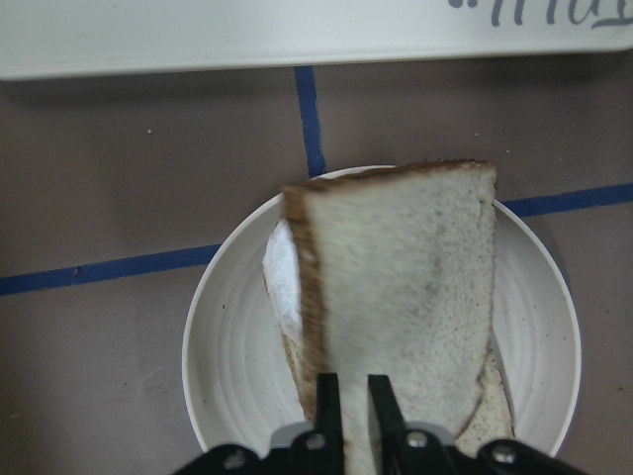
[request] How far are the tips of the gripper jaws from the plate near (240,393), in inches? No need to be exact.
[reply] Approximately 4 inches.
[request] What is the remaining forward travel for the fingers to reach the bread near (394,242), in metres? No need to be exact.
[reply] Close to 0.03 metres.
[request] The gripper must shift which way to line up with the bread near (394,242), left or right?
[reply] The answer is right.
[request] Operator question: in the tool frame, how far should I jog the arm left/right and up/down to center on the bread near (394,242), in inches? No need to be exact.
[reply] You'd move 1 inch right and 2 inches up.
